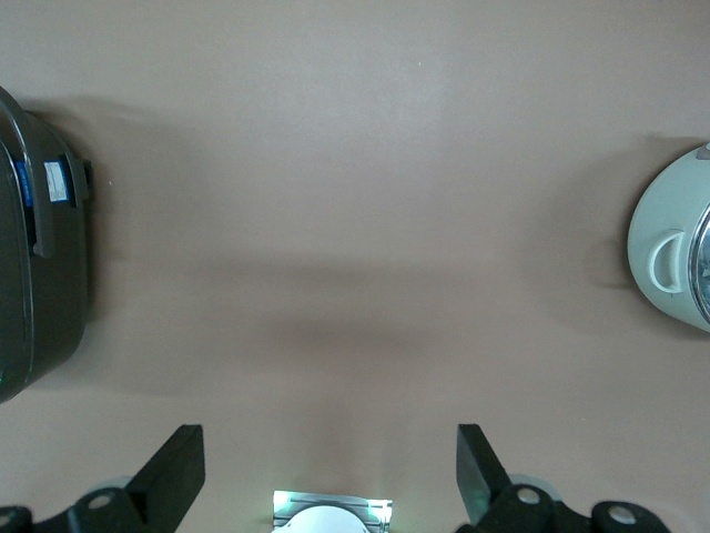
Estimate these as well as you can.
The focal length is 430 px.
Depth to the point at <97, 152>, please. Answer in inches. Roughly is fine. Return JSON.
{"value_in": 22}
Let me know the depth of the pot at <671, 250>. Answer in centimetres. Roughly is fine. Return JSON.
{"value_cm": 48}
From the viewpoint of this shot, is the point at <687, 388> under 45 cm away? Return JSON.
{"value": false}
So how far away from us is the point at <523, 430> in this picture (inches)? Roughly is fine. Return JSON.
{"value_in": 26}
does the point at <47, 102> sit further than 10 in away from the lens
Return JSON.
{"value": true}
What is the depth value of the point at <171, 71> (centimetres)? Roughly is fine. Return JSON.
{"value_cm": 54}
